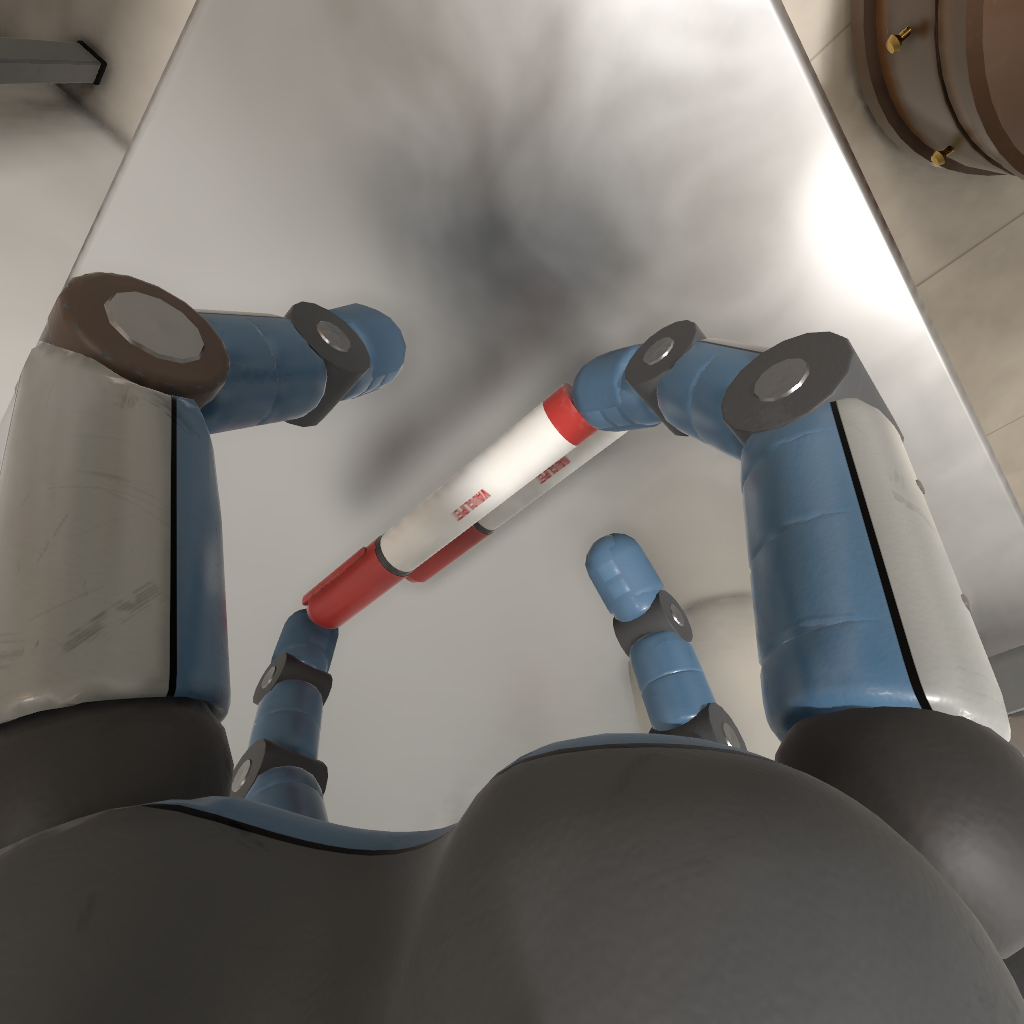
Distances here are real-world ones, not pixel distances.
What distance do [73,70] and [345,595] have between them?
1.026 metres

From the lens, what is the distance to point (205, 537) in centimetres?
6.6

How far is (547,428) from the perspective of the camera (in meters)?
0.154

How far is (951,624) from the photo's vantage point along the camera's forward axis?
55 millimetres

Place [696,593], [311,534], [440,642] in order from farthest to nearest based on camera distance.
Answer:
[440,642] > [696,593] > [311,534]

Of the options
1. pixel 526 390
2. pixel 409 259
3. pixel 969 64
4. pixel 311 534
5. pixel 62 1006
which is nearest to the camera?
pixel 62 1006

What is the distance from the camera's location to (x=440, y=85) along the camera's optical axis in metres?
0.143

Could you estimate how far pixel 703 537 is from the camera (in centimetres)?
24.7

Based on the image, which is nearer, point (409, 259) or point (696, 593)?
point (409, 259)

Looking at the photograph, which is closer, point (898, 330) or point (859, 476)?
point (859, 476)

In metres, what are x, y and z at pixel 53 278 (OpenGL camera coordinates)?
(-0.540, 0.275, -0.623)

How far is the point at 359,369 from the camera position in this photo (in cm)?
11.6

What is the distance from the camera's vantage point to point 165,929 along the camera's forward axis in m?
0.037

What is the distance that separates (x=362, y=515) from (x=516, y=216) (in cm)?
13.9

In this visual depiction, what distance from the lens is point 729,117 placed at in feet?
0.481

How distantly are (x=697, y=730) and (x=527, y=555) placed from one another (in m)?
0.120

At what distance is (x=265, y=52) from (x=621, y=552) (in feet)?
0.576

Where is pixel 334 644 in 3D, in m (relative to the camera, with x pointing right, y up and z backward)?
(-0.071, -0.053, -0.212)

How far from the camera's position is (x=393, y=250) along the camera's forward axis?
0.555 feet

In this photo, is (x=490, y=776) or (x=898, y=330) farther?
(x=490, y=776)

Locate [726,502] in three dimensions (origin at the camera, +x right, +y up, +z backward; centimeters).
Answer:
(9.5, 0.4, -23.3)

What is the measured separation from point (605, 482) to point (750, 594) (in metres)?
0.108

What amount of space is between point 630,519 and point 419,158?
159 millimetres
